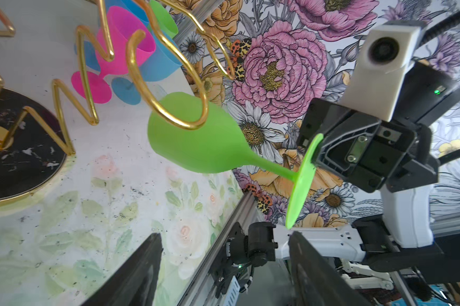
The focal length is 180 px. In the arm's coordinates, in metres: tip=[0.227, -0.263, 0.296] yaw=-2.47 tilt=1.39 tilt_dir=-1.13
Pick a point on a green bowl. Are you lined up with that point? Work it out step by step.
Green bowl: pixel (199, 143)
Where the gripper would land if it went straight down: (38, 303)
Offset right in the picture ≈ -0.001 m
Offset up in the picture ≈ 0.094 m
Picture right, in the arm's axes = (cos(yaw), sin(yaw)) = (cos(-2.47), sin(-2.47)) = (-0.783, -0.622)
Picture up, in the arm's axes = (-sin(yaw), cos(yaw)) = (0.622, -0.783)
Move = offset right * picture right + offset up * picture up = -0.001 * (-0.783, -0.622) + 0.094 * (0.622, -0.783) = (0.059, -0.073) m
Target = tip + move = (0.227, -0.263) + (0.059, -0.073) = (0.286, -0.336) m
Length of the move = sqrt(0.059^2 + (-0.073)^2) = 0.094 m
Lined up (within 0.02 m)? 0.094 >= 0.02, so no
